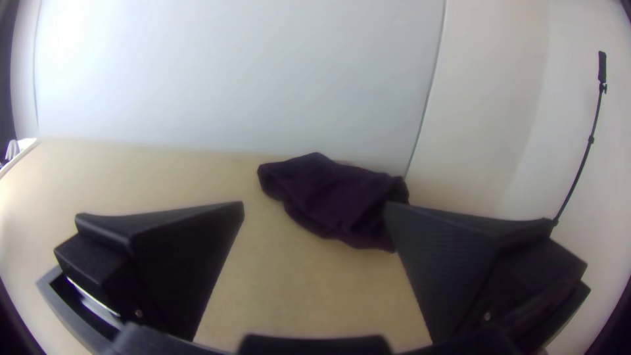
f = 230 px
What's the camera's distance to the surface at <425, 224>?
(1) 7.2 cm
(2) 25.4 cm
(3) 3.9 cm
(4) 13.6 cm
(1)
From where this photo was taken, how far away is the surface at <351, 293>?
(1) 16.2 cm
(2) 25.6 cm
(2)
How far off is the surface at <348, 265> from whoever took this picture?
(1) 30.3 cm
(2) 65.8 cm
(1)
Depth check: is the surface at <171, 27> in front of the surface at <408, 67> from the camera's point of view?
(1) Yes
(2) No
(1)
